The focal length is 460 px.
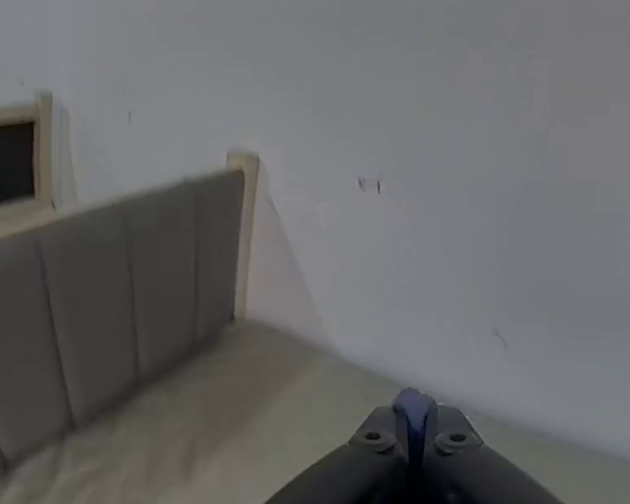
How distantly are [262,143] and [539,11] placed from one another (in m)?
0.620

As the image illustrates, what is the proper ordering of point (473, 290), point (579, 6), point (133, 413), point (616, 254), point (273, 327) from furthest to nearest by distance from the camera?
1. point (273, 327)
2. point (473, 290)
3. point (133, 413)
4. point (616, 254)
5. point (579, 6)

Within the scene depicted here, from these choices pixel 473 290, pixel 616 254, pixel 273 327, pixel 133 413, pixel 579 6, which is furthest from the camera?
pixel 273 327

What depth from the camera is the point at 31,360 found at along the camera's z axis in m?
0.623

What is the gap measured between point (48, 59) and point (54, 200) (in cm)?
47.4

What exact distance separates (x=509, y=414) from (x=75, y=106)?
1467mm

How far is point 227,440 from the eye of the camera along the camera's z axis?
29.77 inches

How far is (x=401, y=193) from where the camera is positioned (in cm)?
86.3

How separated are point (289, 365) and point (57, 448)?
0.496 meters

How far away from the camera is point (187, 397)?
33.11 inches

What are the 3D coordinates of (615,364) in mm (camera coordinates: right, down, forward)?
(565, 234, 745)

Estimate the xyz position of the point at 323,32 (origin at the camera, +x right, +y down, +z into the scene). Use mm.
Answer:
(4, -426, 838)

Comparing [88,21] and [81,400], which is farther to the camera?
[88,21]

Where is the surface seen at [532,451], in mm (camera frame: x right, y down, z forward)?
(400, 399, 777)

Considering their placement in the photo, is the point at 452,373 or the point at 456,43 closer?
the point at 456,43

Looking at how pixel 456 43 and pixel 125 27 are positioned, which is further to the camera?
pixel 125 27

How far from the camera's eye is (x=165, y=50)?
1.055 m

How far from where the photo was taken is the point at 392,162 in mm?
852

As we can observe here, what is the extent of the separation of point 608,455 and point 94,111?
1579 mm

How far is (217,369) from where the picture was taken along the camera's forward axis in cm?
93.1

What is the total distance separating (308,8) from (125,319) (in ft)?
2.221

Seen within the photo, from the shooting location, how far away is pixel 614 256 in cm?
69.2

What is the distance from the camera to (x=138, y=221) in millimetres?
756
